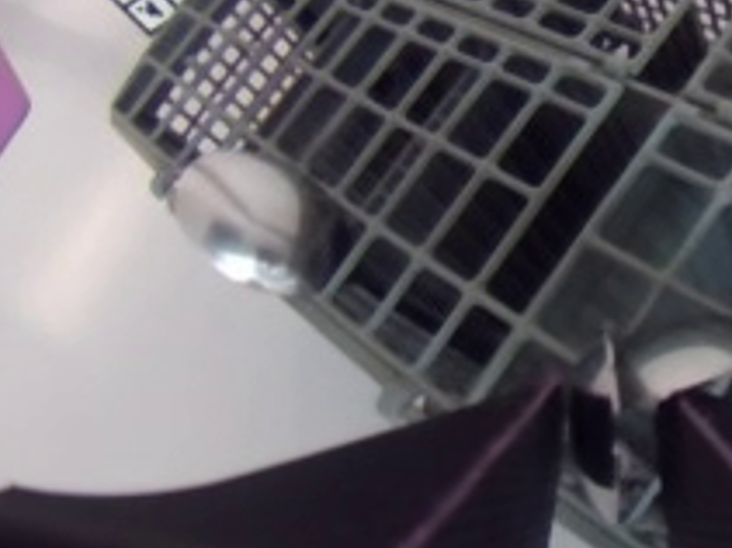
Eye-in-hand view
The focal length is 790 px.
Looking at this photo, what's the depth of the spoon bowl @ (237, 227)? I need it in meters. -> 0.16 meters
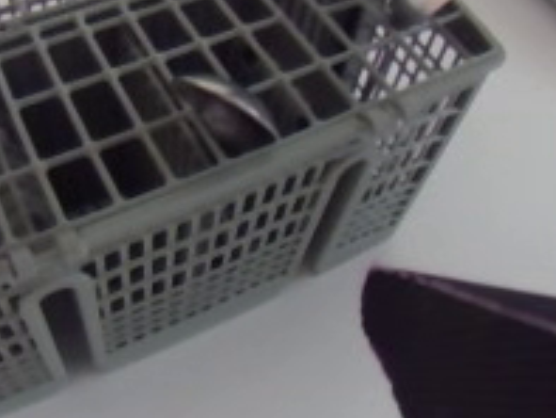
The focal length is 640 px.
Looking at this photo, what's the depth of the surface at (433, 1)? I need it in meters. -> 0.20 meters
